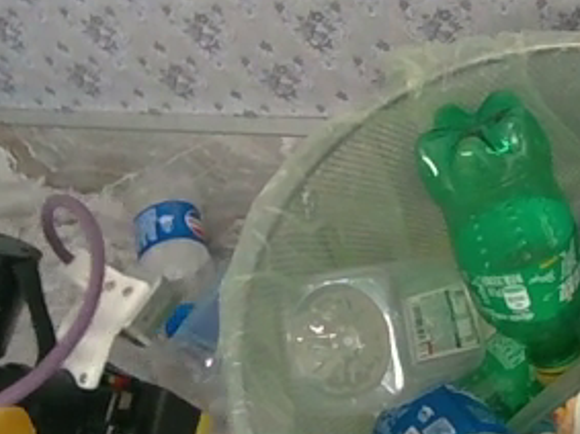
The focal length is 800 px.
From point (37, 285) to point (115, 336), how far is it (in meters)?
0.066

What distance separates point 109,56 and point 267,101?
0.168 meters

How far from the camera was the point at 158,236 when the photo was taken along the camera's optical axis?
0.683m

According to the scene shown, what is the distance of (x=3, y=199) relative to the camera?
862 millimetres

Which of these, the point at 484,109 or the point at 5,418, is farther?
the point at 484,109

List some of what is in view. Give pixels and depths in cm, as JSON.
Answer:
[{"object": "lobed green bottle", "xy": [509, 230], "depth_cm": 35.6}]

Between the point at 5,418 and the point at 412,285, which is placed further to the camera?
the point at 412,285

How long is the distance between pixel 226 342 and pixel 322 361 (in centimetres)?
4.1

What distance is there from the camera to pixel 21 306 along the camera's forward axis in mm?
454

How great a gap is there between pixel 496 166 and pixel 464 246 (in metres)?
0.048

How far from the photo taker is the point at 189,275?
677 millimetres

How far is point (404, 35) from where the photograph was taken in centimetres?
68.4

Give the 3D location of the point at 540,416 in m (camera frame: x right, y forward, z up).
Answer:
(0.124, 0.394, -0.100)

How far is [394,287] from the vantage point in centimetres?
32.5

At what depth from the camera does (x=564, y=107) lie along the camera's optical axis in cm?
37.5

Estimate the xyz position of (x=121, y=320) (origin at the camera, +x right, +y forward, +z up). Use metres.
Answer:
(-0.098, 0.511, -0.061)

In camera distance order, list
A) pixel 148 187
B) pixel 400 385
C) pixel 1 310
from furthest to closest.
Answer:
1. pixel 148 187
2. pixel 1 310
3. pixel 400 385

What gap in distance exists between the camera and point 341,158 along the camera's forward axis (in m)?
0.369
